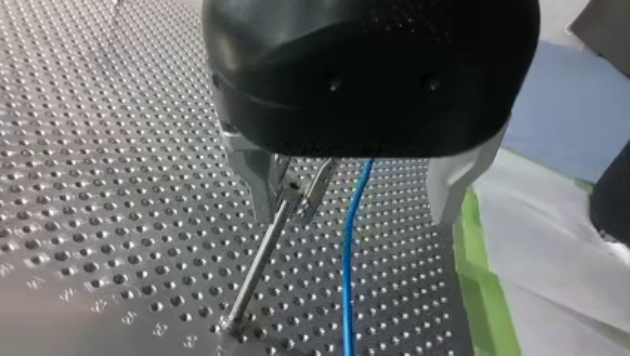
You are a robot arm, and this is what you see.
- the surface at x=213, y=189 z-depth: 41cm.
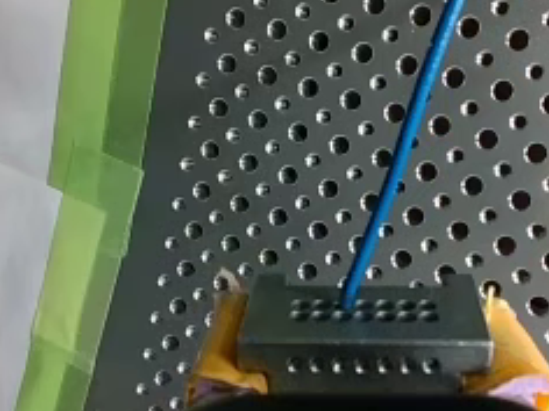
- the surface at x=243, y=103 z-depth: 32cm.
